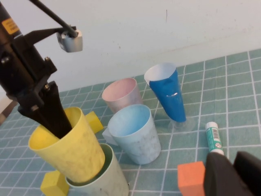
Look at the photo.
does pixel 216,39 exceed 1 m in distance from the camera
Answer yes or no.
No.
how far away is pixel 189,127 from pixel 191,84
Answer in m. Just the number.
0.127
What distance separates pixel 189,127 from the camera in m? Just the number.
0.430
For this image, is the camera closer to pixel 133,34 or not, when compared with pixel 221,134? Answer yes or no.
No.
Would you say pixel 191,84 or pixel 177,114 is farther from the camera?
pixel 191,84
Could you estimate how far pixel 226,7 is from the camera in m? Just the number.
0.494
